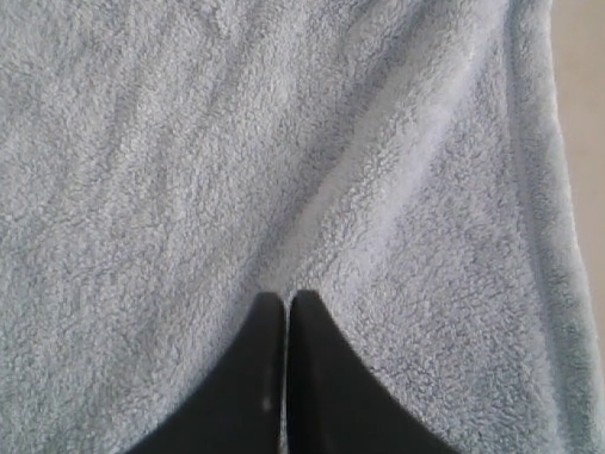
I need the actual distance from the surface at <253, 247> to the towel @ <149, 131>, not the on-screen one. Answer: I get 7.2 cm.
I need the actual distance from the surface at <223, 85> to the surface at <233, 181>, not the on-screen one. Answer: I get 4.7 cm.
I need the actual distance from the surface at <128, 173> to the surface at <252, 443>, not the on-screen one. Answer: I get 21.6 cm.
